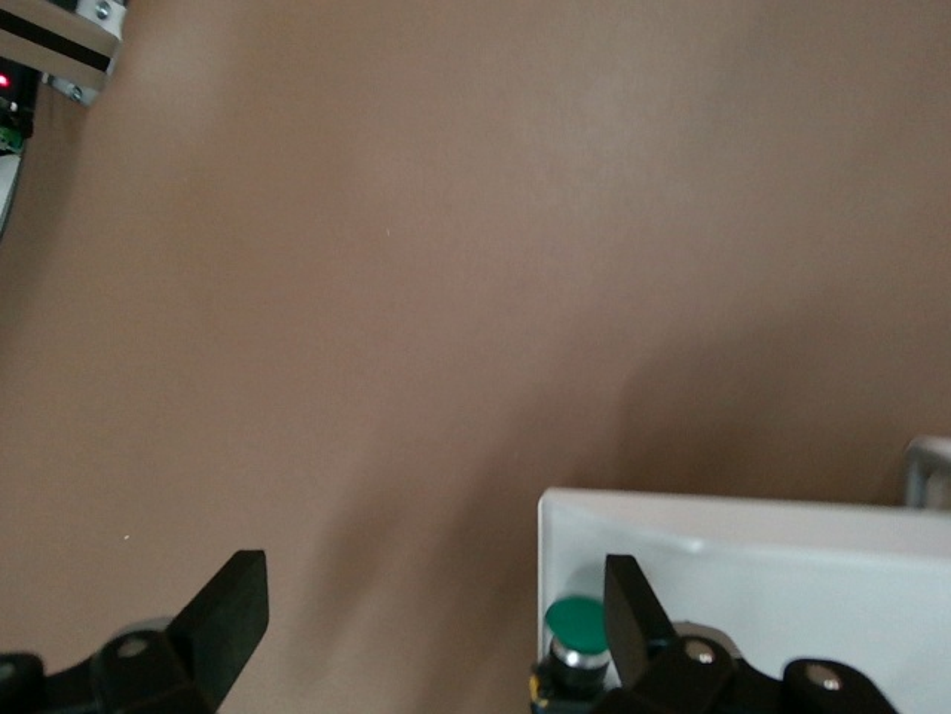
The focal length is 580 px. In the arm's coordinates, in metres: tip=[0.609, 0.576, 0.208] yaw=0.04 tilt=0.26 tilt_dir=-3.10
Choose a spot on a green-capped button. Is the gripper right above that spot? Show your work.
Green-capped button: pixel (572, 618)
Where the gripper would land: (545, 413)
Gap right in the picture ≈ 0.027 m
Gap up in the picture ≈ -0.084 m
Picture right, in the arm's axes = (cos(yaw), sin(yaw)) = (cos(0.04), sin(0.04)) = (0.999, 0.040)
Picture up, in the arm's axes = (-sin(yaw), cos(yaw)) = (-0.040, 0.999)
Move = gap right × picture right + gap up × picture up = 0.027 × (0.999, 0.040) + (-0.084) × (-0.040, 0.999) = (0.030, -0.083) m
Goal = tip + move = (0.609, 0.576) + (0.030, -0.083) = (0.639, 0.493) m
Distance to move = √(0.030² + (-0.083)²) = 0.088 m
Lined up (within 0.02 m)? 0.088 ≥ 0.02, so no
